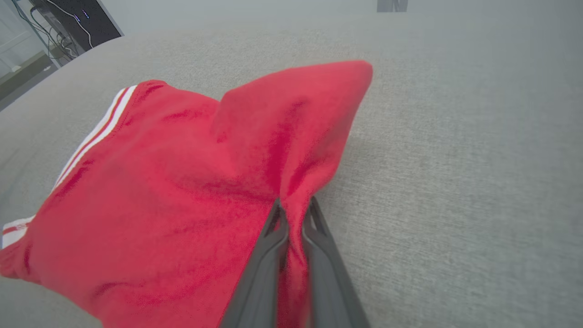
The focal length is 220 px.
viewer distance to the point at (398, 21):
23.4 cm
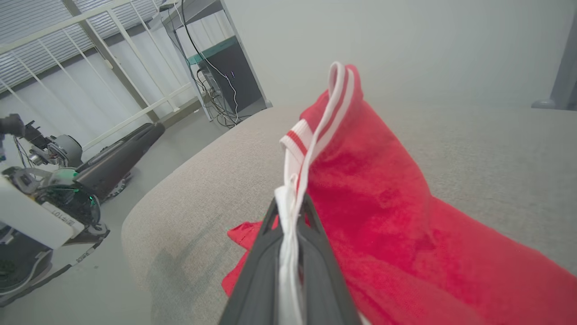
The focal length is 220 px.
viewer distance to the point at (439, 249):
16.3 cm
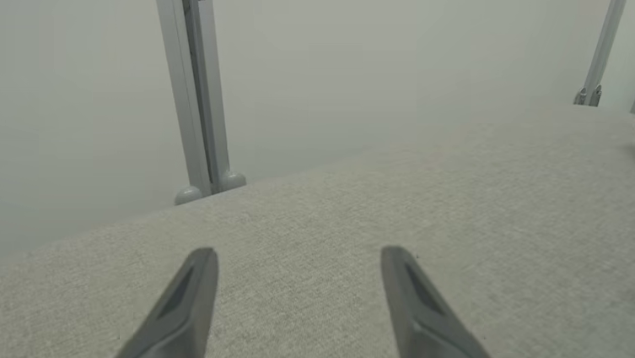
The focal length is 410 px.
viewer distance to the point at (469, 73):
87.4 cm
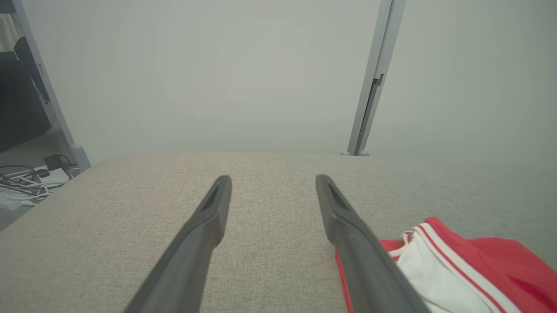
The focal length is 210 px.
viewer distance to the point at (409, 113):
71.1 cm
